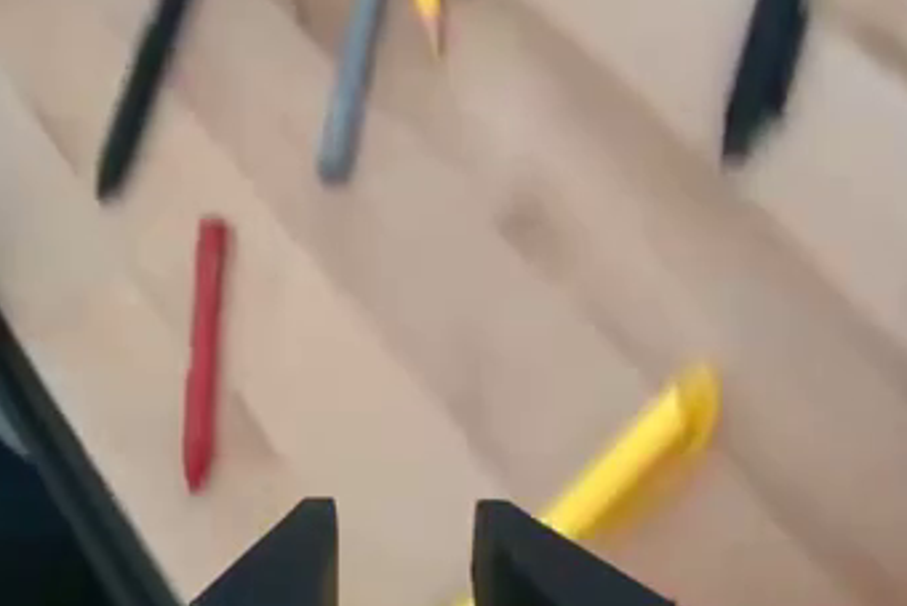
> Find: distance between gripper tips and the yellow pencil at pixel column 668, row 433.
0.124 metres
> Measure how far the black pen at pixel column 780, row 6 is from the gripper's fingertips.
0.185 metres
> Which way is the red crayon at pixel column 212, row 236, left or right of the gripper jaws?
Left
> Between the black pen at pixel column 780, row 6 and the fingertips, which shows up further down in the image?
The fingertips
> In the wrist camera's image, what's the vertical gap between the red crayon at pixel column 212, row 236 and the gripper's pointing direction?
Up 0.002 metres
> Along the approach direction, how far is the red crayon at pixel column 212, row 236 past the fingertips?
0.184 metres
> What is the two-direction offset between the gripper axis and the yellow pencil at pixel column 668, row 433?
Right 0.070 metres / down 0.030 metres
